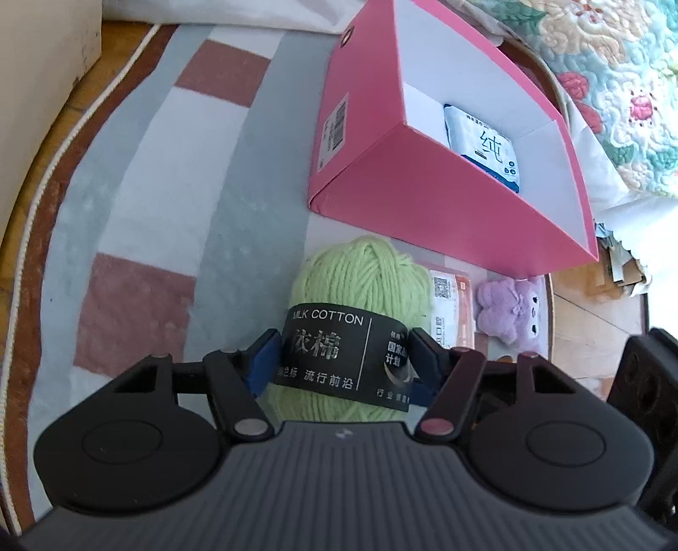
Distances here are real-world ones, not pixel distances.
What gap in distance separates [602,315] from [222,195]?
792 millimetres

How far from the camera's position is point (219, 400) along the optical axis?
0.069m

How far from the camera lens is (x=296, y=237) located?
0.670 feet

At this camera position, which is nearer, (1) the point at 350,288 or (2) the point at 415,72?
(1) the point at 350,288

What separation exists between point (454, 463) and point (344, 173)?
0.146m

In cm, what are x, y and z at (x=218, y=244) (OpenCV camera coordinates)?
(-7.3, -1.0, 17.7)

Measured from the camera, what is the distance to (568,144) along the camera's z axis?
29.2 centimetres

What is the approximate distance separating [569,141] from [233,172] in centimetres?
37.0

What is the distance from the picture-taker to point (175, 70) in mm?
185

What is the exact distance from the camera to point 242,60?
217mm

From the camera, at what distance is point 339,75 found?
22.0cm

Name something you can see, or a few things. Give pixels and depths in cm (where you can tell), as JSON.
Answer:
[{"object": "floral quilt", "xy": [614, 85]}, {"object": "purple plush toy", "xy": [508, 305], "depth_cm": 25.9}, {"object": "green yarn ball", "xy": [360, 276], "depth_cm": 13.9}, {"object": "wipes pack", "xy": [487, 143], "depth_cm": 32.9}, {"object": "open pink box", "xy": [423, 198], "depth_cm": 18.2}]

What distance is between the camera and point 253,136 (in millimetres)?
206

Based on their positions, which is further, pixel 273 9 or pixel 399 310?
pixel 273 9

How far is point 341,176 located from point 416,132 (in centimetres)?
5.3

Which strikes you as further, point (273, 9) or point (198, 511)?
point (273, 9)

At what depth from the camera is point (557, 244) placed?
0.715 ft

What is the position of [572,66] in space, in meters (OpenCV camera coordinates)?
(0.275, -0.232, 0.246)
